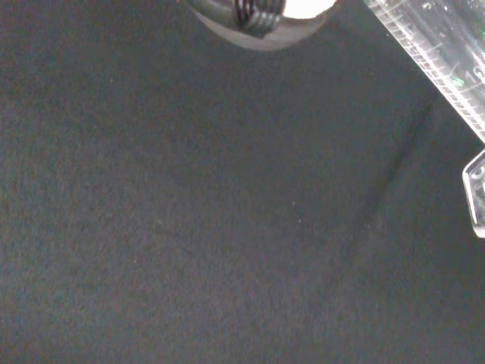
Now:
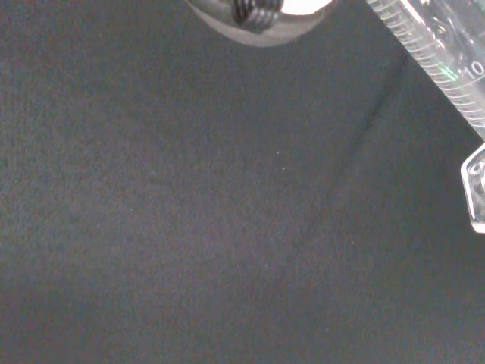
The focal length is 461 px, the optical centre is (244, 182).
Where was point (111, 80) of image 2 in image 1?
[119, 125]
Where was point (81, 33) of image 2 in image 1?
[91, 78]
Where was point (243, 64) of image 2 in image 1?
[257, 110]
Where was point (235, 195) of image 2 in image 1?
[247, 248]
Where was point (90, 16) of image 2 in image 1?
[101, 60]
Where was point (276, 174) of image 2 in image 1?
[292, 227]
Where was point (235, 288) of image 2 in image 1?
[246, 353]
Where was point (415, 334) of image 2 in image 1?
out of view
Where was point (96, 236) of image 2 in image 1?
[97, 290]
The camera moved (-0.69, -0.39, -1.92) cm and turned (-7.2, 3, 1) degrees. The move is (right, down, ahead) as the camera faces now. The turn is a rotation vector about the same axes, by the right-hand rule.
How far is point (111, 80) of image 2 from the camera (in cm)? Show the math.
Same point in image 1: (119, 125)
Lens distortion: small
Corrected for the turn = (119, 125) rotated by (7.2, -3, -1) degrees = (88, 66)
Parallax in x = 88 - 111 = -23 px
Pixels from centre = 88 - 244 = -156 px
Depth = (focal length · move right - pixels from centre · move ahead) / parallax = (461 · (-0.69) - (-156) · (-1.92)) / (-23) = (-318.09 - 299.52) / (-23) = -617.61 / (-23) = 26.9 cm
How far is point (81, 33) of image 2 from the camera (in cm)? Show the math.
Same point in image 1: (91, 78)
Lens distortion: small
Corrected for the turn = (91, 78) rotated by (7.2, -3, -1) degrees = (55, 15)
Parallax in x = 55 - 81 = -26 px
Pixels from centre = 55 - 244 = -189 px
Depth = (focal length · move right - pixels from centre · move ahead) / parallax = (461 · (-0.69) - (-189) · (-1.92)) / (-26) = (-318.09 - 362.88) / (-26) = -680.97 / (-26) = 26.2 cm
